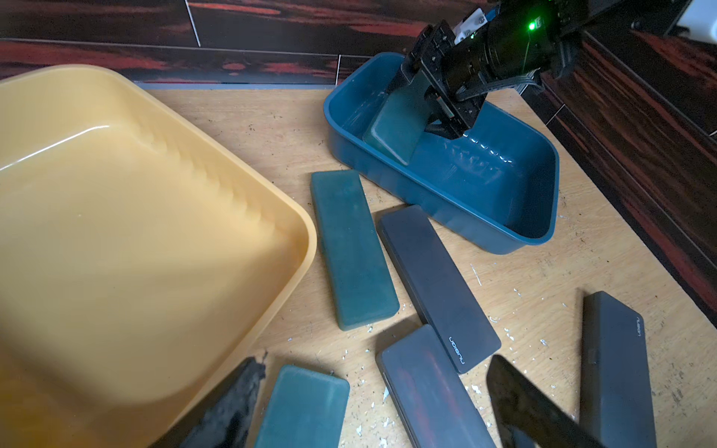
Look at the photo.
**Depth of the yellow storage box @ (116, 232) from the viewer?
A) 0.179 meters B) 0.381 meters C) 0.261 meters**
C) 0.261 meters

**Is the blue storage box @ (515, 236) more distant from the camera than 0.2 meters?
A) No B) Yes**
B) Yes

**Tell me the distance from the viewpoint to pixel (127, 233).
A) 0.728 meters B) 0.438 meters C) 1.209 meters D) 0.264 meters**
D) 0.264 meters

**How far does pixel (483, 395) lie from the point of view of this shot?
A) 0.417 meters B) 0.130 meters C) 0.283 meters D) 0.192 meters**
C) 0.283 meters

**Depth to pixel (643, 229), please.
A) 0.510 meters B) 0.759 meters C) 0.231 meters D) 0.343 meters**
A) 0.510 meters

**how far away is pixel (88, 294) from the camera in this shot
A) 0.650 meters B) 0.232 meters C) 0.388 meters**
B) 0.232 meters

